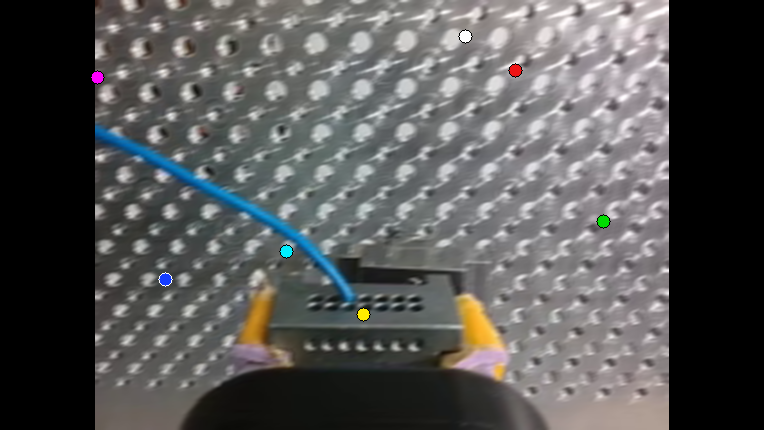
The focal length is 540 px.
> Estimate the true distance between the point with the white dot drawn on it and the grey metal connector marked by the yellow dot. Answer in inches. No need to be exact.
~6 inches
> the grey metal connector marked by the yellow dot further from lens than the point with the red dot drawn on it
no
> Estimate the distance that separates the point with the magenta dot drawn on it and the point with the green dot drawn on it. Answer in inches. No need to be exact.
~10 inches
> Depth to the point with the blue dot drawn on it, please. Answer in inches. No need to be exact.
~11 inches
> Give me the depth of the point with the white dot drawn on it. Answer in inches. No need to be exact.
~9 inches
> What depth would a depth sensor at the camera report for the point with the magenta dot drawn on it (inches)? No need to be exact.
~10 inches
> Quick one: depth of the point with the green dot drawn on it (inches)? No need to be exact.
~11 inches
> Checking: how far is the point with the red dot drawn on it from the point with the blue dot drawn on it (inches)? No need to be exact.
~8 inches
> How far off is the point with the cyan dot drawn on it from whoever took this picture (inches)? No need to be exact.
~11 inches
